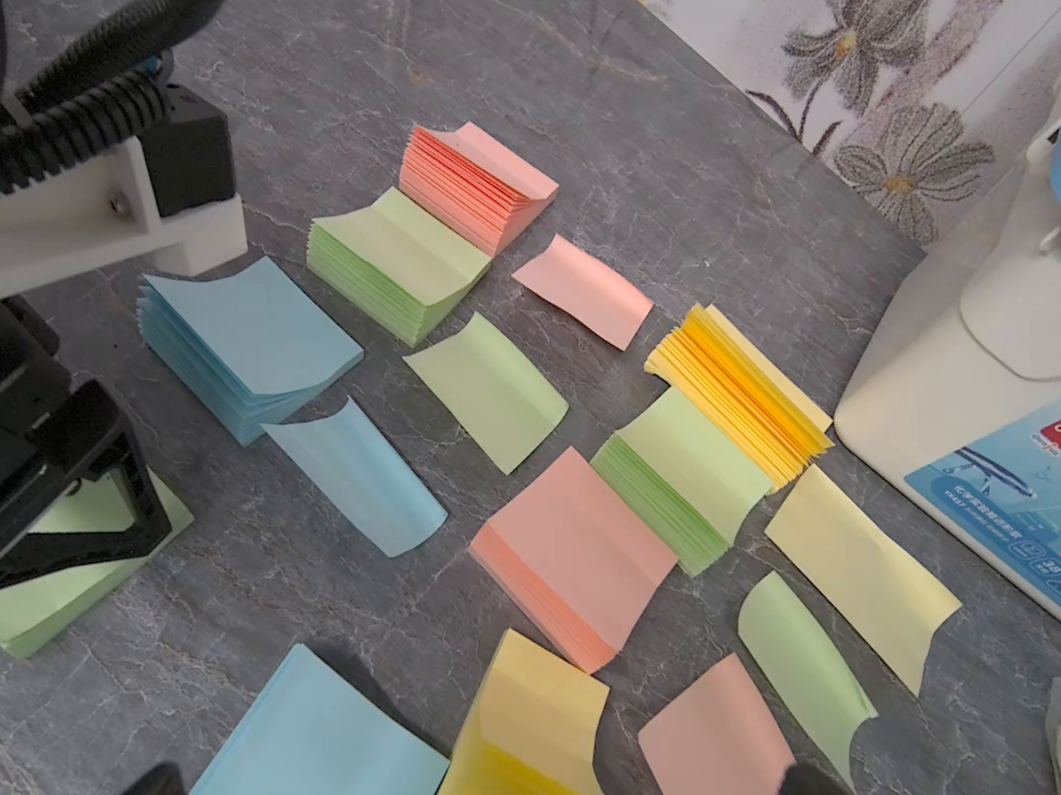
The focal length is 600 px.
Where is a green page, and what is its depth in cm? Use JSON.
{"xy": [478, 373], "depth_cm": 34.3}
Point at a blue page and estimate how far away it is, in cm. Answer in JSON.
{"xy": [313, 793], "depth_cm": 22.0}
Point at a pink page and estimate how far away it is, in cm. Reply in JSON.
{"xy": [715, 745], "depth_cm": 27.6}
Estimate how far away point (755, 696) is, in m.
0.29
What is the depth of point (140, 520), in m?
0.23
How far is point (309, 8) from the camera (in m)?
0.47
